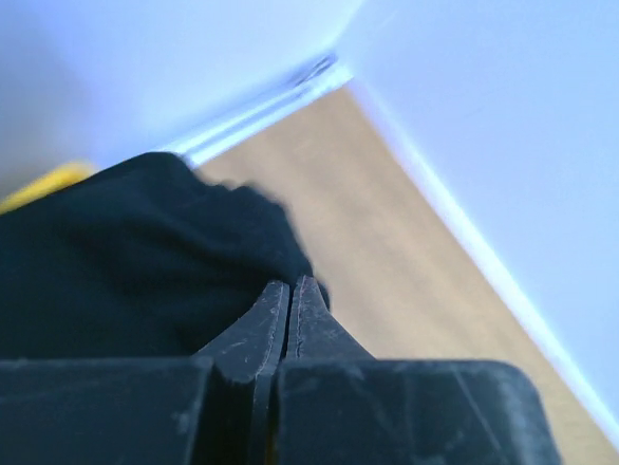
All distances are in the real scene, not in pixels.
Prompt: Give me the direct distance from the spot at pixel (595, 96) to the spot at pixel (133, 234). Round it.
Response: Around 49 centimeters

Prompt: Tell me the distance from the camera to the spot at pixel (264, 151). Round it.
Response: Around 54 centimeters

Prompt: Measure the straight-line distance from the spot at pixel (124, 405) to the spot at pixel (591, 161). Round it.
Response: Around 58 centimeters

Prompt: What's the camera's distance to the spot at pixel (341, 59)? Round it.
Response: Around 62 centimeters

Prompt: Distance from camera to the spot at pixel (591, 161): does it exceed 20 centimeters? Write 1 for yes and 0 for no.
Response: 1

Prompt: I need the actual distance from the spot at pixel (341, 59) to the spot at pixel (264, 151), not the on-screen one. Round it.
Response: Around 20 centimeters

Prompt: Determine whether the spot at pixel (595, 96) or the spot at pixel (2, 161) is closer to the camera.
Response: The spot at pixel (2, 161)

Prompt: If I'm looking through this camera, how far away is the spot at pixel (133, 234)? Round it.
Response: Around 23 centimeters

